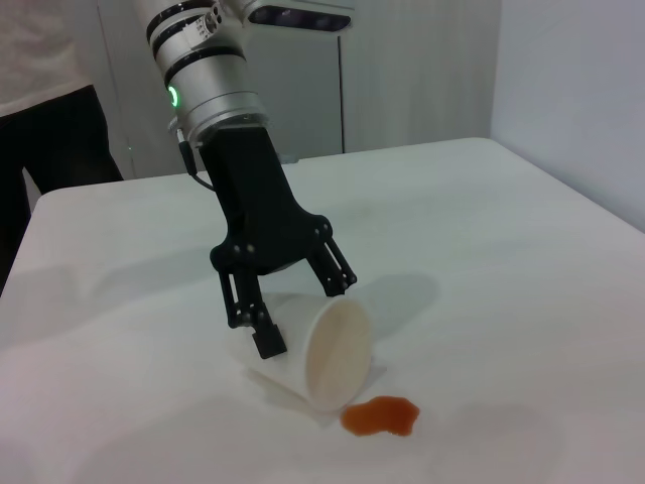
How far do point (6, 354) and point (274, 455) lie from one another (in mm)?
233

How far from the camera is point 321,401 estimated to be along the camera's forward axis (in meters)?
0.385

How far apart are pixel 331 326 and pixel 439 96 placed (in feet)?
3.573

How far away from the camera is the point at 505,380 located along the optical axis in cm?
42.5

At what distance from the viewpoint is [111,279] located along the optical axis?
557mm

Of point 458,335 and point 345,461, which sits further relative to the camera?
point 458,335

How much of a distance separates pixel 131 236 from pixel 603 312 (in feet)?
1.479

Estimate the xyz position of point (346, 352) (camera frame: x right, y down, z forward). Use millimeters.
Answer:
(11, 71, 399)

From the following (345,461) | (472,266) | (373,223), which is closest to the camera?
(345,461)

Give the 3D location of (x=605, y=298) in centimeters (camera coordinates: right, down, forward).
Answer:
(23.0, 4.6, 51.3)

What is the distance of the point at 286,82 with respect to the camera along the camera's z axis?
80.87 inches

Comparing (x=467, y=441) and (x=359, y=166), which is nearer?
(x=467, y=441)

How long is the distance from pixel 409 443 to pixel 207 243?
32.0 cm

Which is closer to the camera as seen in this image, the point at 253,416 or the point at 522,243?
the point at 253,416

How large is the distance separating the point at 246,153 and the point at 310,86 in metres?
1.760

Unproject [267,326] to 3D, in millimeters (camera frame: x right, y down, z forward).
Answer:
(-37, 50, 369)

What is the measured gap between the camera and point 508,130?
2.788 ft

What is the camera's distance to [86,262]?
58.5 centimetres

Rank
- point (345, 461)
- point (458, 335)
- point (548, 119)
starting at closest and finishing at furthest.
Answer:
point (345, 461) < point (458, 335) < point (548, 119)

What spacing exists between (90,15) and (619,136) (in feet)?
5.689

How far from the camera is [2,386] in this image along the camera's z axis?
43.2 centimetres

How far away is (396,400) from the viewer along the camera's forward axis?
40.8 cm

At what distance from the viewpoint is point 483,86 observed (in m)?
1.199
